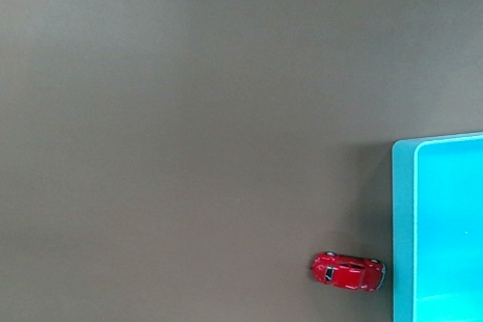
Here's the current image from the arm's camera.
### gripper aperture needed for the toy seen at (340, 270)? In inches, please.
Roughly 1.8 inches.

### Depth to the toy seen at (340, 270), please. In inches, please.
Roughly 21.9 inches.

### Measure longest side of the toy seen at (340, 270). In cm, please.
Roughly 10.2 centimeters.

